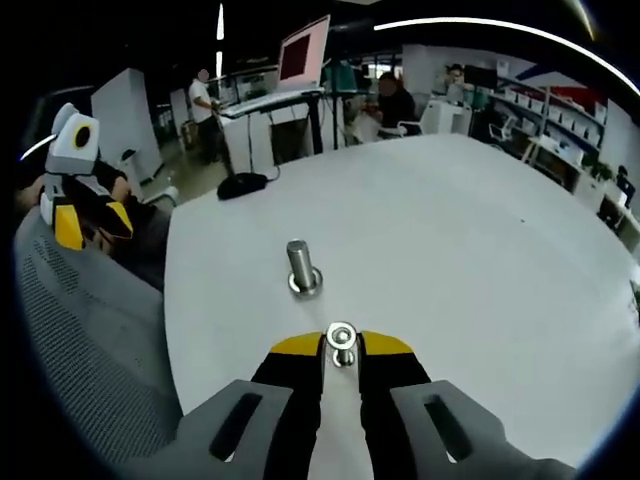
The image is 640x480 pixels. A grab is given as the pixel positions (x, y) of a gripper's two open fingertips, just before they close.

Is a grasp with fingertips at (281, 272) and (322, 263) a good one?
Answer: Yes

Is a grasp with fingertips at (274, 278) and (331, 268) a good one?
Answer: Yes

